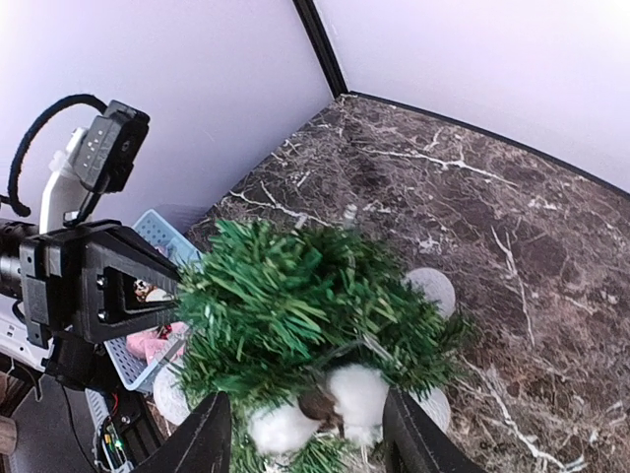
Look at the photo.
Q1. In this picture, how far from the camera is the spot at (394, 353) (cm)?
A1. Looks like 15.1cm.

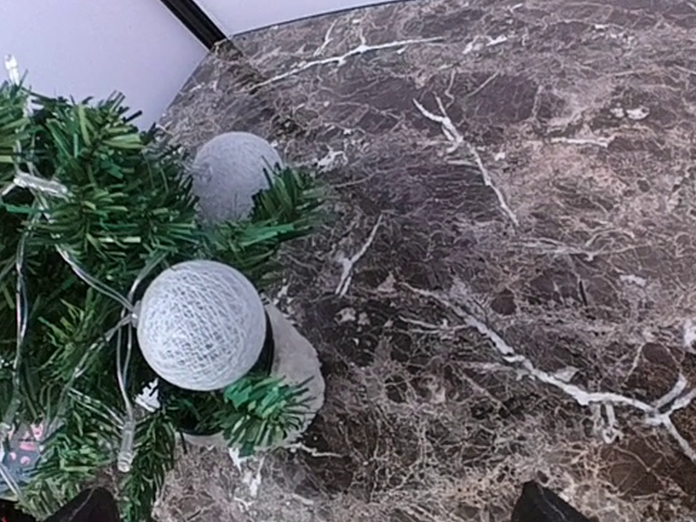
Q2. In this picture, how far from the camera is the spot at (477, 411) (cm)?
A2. Looks like 26.3cm.

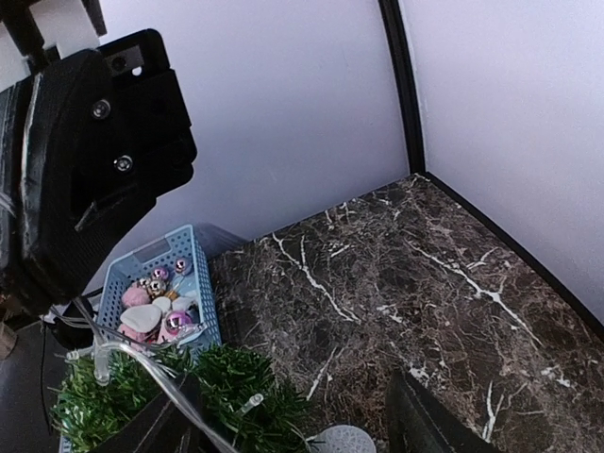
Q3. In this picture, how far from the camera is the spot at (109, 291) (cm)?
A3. Looks like 55.5cm.

